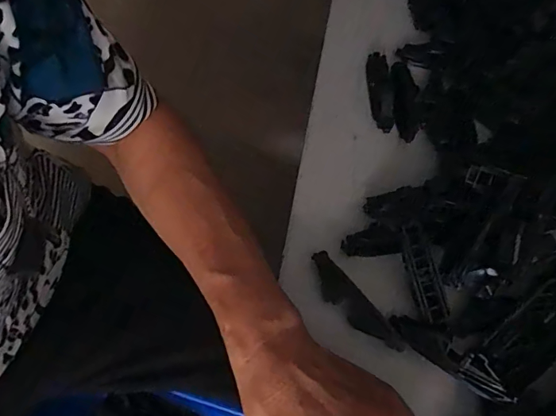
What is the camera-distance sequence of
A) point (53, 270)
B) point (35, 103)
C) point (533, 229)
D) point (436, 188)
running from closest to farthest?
point (35, 103) → point (533, 229) → point (436, 188) → point (53, 270)

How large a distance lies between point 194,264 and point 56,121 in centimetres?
12.3

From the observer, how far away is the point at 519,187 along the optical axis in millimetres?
298

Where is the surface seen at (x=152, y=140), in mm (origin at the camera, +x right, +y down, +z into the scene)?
(-87, -47, 310)

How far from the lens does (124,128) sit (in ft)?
0.991

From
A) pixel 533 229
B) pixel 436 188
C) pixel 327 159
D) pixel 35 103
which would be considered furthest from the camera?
pixel 327 159

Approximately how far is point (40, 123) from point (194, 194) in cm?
10.4

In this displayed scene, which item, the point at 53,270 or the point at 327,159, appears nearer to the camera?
the point at 327,159

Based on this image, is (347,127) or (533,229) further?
(347,127)

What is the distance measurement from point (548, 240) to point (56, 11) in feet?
1.052

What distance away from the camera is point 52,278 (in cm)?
41.0

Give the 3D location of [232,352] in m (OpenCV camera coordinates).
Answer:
(-0.026, 0.082, 0.252)

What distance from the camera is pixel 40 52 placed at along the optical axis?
0.770ft

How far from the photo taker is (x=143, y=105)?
30.5 cm

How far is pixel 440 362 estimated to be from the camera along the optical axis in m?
0.279

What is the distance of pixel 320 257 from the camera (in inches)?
12.08

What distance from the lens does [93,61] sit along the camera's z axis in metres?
0.267

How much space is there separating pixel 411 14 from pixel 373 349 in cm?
32.6

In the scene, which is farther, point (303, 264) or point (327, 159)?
point (327, 159)

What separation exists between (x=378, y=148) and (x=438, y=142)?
48mm

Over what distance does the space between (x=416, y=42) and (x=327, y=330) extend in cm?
28.4

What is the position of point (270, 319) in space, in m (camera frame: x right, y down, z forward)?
(-0.004, 0.065, 0.258)

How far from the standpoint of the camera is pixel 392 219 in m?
0.324
